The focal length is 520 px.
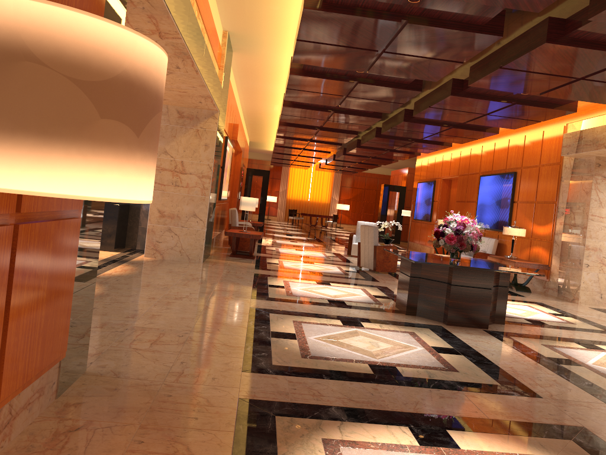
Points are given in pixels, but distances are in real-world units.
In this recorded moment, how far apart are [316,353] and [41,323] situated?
8.18ft

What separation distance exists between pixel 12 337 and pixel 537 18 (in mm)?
7393

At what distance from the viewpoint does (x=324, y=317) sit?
237 inches

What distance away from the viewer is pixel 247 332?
4938 mm

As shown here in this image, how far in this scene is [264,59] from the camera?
11017mm

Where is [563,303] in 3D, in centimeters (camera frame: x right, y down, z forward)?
(474, 176, 955)

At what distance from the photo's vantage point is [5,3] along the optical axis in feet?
1.66

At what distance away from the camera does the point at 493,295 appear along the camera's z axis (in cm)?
668

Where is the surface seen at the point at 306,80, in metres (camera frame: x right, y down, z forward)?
(0.06, -2.07, 8.60)

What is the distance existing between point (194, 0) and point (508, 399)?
519cm

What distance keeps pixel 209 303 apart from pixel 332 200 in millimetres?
28070

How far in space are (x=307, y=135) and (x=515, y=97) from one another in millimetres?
7682

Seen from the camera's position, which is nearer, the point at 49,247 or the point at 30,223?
the point at 30,223

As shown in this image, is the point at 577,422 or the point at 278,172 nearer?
the point at 577,422

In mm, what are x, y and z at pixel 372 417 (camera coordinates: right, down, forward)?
(430, 1303, 3243)

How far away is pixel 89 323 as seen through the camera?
11.2 feet

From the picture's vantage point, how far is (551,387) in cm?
428

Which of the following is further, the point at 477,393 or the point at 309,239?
the point at 309,239

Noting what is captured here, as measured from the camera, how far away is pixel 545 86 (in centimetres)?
738

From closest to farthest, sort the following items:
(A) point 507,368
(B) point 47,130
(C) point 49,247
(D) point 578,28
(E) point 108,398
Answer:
(B) point 47,130, (C) point 49,247, (E) point 108,398, (A) point 507,368, (D) point 578,28

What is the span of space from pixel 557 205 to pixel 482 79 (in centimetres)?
456

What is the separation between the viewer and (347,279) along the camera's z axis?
372 inches

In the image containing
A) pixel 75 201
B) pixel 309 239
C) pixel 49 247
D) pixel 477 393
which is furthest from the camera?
pixel 309 239
